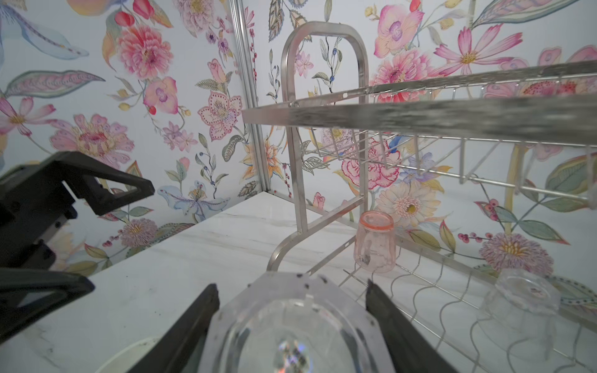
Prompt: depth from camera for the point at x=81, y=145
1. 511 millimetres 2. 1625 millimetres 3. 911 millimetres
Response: 1. 511 millimetres

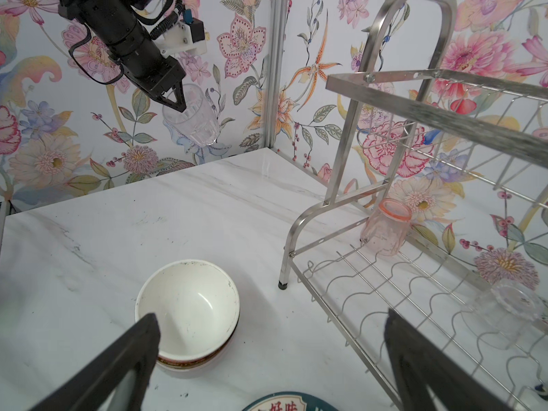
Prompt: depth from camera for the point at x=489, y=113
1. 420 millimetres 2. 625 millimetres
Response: 1. 420 millimetres

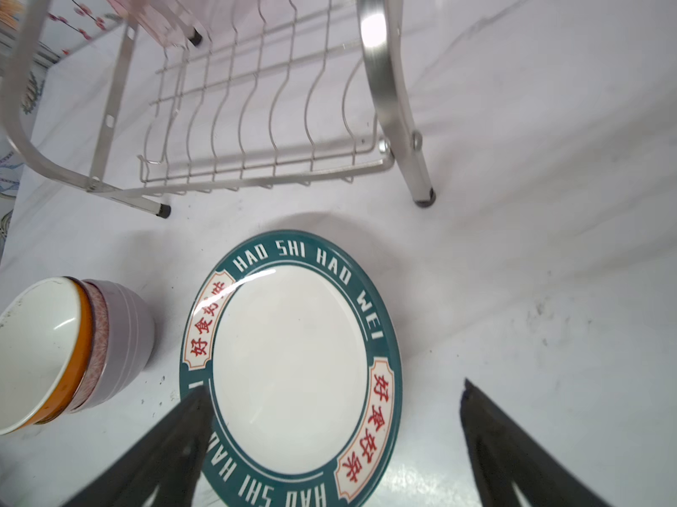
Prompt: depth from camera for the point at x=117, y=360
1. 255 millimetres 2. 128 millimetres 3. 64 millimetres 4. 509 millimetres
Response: 1. 255 millimetres

